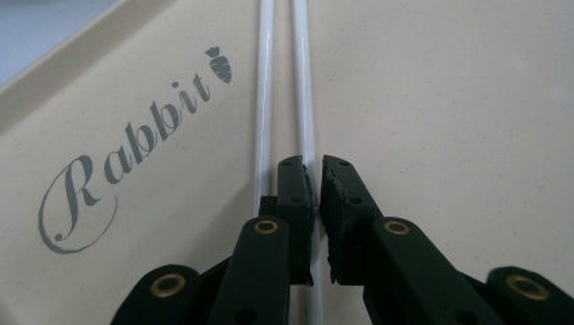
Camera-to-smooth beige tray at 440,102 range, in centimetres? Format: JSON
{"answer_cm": 13.1}
